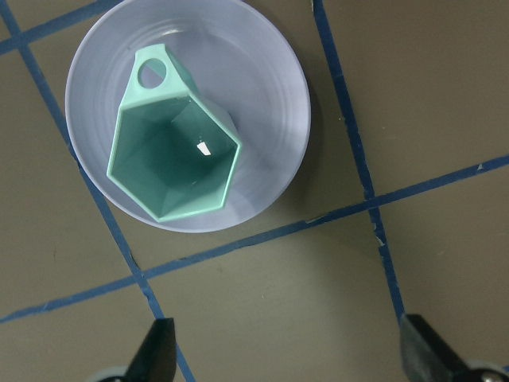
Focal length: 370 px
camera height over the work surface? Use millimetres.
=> 331 millimeters
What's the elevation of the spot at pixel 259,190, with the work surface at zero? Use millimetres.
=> 16 millimeters
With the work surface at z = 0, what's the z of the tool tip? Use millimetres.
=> 195 millimeters
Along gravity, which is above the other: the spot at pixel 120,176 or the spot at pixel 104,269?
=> The spot at pixel 120,176
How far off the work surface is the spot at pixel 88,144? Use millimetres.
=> 19 millimeters
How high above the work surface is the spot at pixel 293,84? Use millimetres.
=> 19 millimeters
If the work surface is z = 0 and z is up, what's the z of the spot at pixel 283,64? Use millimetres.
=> 18 millimeters
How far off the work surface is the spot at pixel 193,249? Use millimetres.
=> 0 millimeters
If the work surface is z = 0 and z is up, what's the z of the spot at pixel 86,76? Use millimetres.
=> 19 millimeters
